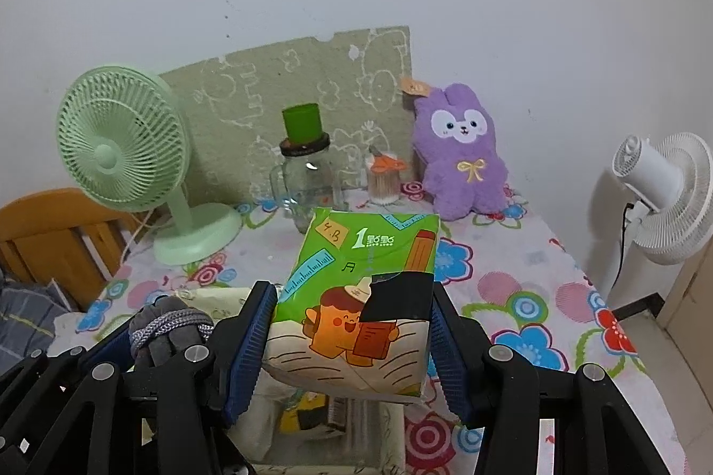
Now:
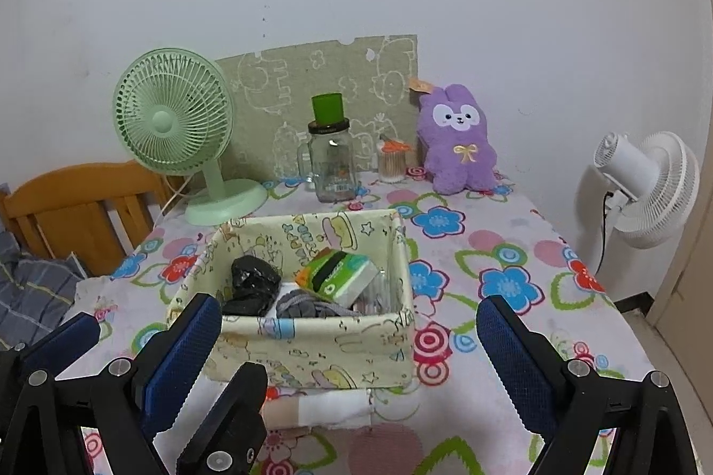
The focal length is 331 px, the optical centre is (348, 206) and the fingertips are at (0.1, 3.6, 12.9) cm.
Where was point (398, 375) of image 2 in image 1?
out of view
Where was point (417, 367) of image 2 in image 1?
[412, 474]
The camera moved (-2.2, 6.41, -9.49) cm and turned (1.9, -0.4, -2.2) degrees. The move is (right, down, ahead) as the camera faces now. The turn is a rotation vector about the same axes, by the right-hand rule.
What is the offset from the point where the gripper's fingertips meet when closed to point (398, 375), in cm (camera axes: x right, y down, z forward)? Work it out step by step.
Match in image 1: out of view, so can't triangulate
Depth ≈ 24.5 cm
Right of the camera ≈ 4.1 cm
Down from the camera ≈ 14.0 cm
From the fingertips = (right, down, depth) - fingertips = (4.1, 14.0, 24.5) - (0.1, 3.6, 12.9) = (4.0, 10.4, 11.6) cm
Between the fingers? no
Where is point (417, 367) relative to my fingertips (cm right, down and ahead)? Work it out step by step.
Match in image 1: (412, 474)
Lens distortion: too large to triangulate
Depth ≈ 27.7 cm
Right of the camera ≈ 6.5 cm
Down from the camera ≈ 15.1 cm
From the fingertips = (right, down, depth) - fingertips = (6.5, 15.1, 27.7) - (0.1, 3.6, 12.9) = (6.4, 11.5, 14.8) cm
Between the fingers? no
